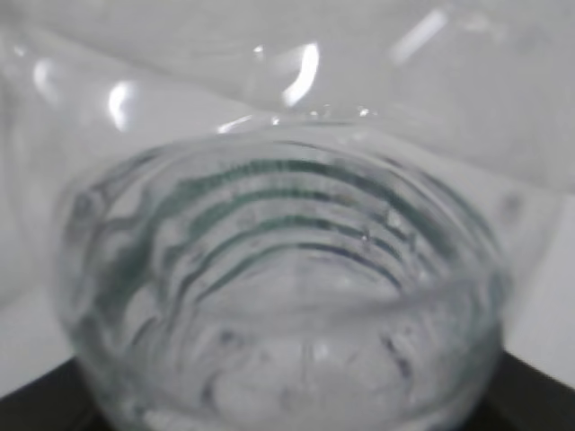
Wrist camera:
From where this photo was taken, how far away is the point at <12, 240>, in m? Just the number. 0.304
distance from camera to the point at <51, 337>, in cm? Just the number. 24.7
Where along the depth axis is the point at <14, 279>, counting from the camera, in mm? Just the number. 281
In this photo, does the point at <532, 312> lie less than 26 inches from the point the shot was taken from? yes
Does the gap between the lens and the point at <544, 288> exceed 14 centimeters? yes
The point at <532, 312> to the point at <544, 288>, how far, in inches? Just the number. 1.0
